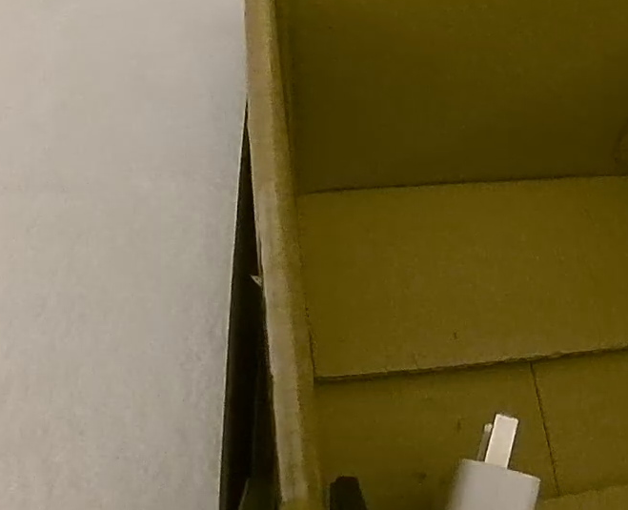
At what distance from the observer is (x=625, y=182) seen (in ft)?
0.78

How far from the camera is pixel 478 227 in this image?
229mm

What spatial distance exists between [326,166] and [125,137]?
8.6cm

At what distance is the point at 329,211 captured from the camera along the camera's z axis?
0.23 metres

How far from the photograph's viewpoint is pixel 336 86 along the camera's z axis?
199 millimetres

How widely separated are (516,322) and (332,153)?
77mm

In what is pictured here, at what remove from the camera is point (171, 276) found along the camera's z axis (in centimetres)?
23.2

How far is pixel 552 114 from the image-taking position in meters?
0.21

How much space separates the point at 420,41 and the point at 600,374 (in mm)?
114

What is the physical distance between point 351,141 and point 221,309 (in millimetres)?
67

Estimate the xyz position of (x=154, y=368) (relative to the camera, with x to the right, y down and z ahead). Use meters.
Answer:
(-0.050, 0.035, 0.216)

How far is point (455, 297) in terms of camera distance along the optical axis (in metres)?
0.22

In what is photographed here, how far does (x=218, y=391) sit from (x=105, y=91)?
13.8 cm

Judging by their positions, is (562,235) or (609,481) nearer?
(609,481)

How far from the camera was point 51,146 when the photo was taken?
263 millimetres

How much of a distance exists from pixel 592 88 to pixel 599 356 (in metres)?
0.08

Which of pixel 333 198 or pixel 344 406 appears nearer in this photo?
pixel 344 406

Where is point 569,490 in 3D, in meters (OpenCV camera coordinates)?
(0.075, 0.068, 0.191)

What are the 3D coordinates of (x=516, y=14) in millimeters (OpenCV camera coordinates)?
(55, -67, 183)

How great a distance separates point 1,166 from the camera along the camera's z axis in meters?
0.26

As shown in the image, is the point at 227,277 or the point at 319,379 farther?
the point at 227,277
